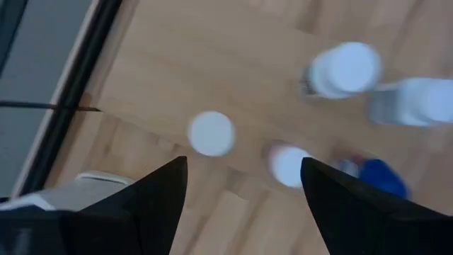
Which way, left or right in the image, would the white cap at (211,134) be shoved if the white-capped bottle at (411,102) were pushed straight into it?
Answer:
Left
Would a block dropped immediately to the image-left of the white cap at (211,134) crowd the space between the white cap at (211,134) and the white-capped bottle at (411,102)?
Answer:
No
